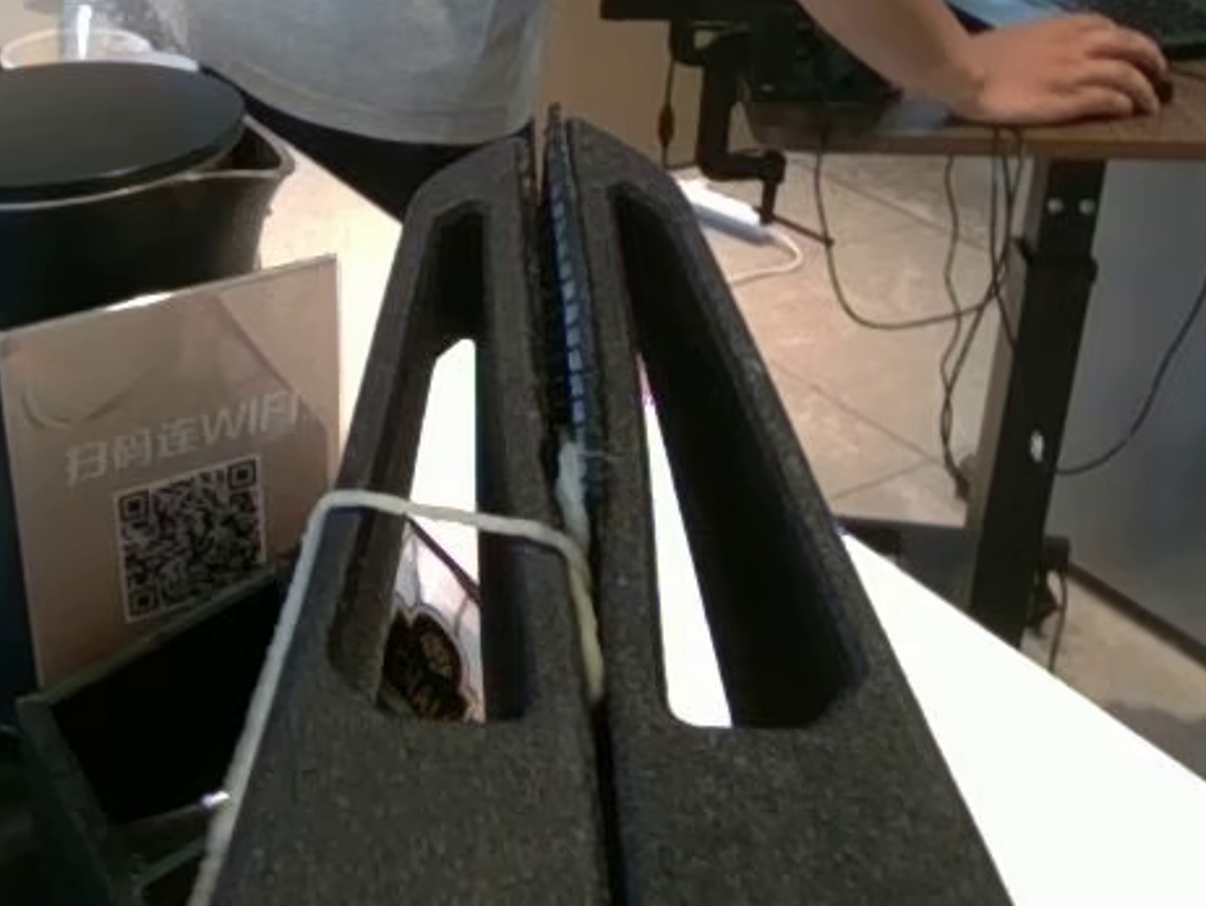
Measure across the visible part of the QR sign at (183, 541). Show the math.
True span ≈ 4.5 cm
Edges: (120, 559), (264, 519)
Span in the image = √((264 - 120)² + (559 - 519)²) = 149 px
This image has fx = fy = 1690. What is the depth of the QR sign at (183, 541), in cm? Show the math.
Depth = focal length × true span / span in the image = 1690 × 4.5 / 149 = 51.0 cm
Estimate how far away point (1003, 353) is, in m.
1.491
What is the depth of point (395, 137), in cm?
122.4
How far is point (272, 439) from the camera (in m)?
0.504
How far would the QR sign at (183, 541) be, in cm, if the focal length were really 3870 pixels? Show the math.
Depth = focal length × true span / span in the image = 3870 × 4.5 / 149 = 116.9 cm
